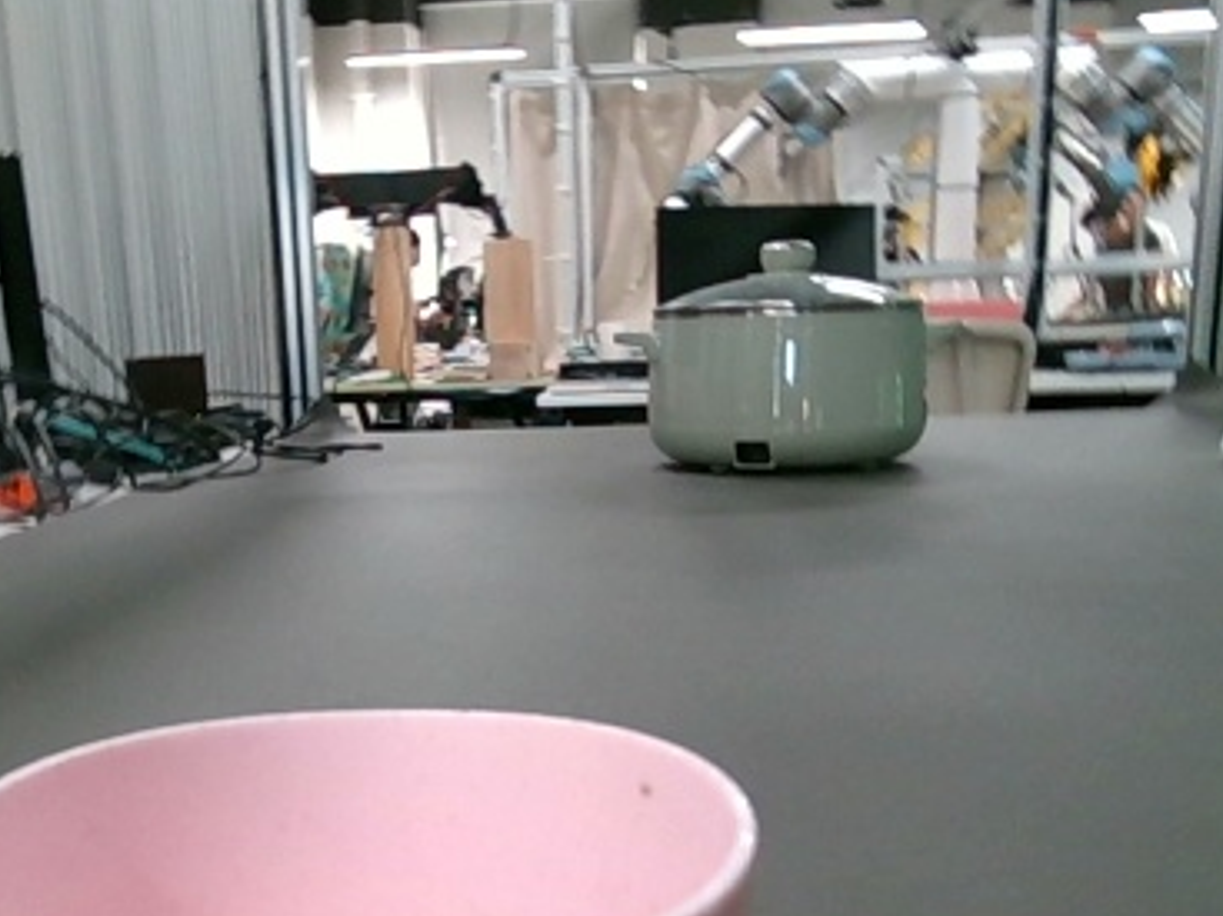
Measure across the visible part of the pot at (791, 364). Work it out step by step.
True size ~ 23.3 cm
Edge pixels: (648, 354), (924, 354)
Size in pixels = 924 - 648 = 276 px
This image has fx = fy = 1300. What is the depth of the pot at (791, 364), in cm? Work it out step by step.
Depth = focal length * true size / size in pixels = 1300 * 23.3 / 276 = 109.7 cm
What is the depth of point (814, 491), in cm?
98.2
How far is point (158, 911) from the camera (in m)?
0.122
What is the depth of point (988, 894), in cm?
28.5
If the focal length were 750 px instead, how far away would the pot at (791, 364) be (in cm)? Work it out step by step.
Depth = focal length * true size / size in pixels = 750 * 23.3 / 276 = 63.3 cm
